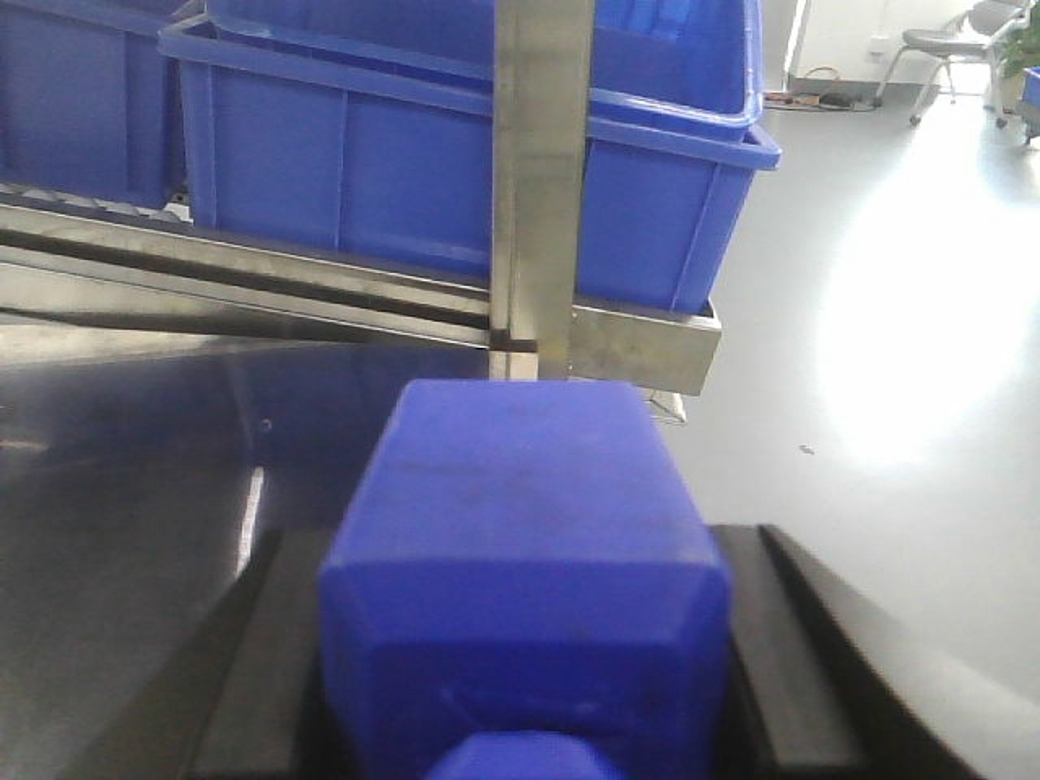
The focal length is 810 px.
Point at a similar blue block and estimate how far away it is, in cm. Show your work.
Location: (525, 577)
Endpoints: (320, 580), (728, 580)
Size in pixels = 728 - 320 = 408 px
Actual size ≈ 4.0 cm
Distance = focal length × actual size / size in pixels = 810 × 4.0 / 408 = 7.9 cm
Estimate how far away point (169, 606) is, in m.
0.392
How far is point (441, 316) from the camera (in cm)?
65.4
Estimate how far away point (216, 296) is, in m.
0.628
